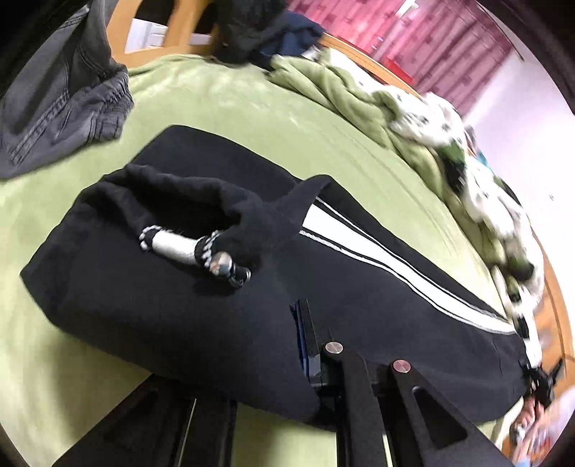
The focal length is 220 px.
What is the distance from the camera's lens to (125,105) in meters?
0.202

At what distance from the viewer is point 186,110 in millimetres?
259

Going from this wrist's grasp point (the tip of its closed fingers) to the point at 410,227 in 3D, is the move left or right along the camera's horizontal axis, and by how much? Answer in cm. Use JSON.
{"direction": "right", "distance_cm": 23.2}

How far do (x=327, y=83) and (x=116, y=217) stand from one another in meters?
0.677

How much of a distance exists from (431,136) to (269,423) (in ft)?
2.634

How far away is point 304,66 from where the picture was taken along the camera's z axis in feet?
1.691

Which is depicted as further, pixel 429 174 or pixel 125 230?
pixel 429 174

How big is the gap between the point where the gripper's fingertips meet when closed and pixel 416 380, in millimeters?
86

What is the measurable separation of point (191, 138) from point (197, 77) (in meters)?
0.329

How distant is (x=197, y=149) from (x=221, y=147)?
2.6 centimetres

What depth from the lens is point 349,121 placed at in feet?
1.909

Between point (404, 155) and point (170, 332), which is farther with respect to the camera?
point (404, 155)

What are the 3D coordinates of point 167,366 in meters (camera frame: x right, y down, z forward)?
(-0.043, 0.043, 0.065)

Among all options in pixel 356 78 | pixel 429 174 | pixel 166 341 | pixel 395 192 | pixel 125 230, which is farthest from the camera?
pixel 429 174

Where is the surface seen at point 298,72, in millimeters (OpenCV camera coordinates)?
(43, -542, 515)

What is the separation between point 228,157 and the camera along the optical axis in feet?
0.603

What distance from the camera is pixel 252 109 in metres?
0.349

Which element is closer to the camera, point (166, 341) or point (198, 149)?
point (166, 341)

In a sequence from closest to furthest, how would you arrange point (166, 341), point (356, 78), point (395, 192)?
point (166, 341)
point (395, 192)
point (356, 78)

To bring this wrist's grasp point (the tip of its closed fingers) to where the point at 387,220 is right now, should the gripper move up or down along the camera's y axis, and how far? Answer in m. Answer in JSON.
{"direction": "up", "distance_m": 0.080}

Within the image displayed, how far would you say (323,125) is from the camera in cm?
45.3

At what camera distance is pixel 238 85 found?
0.403 m

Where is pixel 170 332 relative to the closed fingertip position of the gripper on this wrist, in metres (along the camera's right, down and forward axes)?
(-0.044, -0.002, -0.056)

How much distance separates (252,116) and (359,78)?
1.589 feet

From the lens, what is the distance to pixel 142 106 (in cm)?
22.5

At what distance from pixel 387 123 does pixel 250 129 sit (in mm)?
526

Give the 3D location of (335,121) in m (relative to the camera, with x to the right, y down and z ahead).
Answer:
(0.139, -0.350, 0.520)
